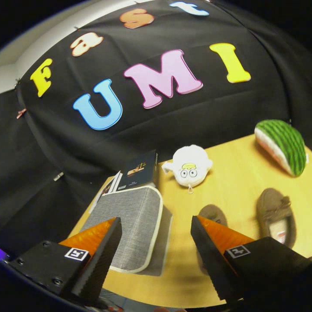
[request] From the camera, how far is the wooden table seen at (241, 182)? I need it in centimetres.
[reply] 42.1 centimetres
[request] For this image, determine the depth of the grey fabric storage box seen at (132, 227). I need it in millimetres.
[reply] 250 millimetres
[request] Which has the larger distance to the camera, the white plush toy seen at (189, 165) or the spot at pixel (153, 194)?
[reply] the white plush toy seen at (189, 165)
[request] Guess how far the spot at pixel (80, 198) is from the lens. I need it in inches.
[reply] 39.4 inches
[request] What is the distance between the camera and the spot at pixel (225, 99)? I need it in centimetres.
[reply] 65.5 centimetres
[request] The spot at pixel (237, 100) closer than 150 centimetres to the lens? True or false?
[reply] true
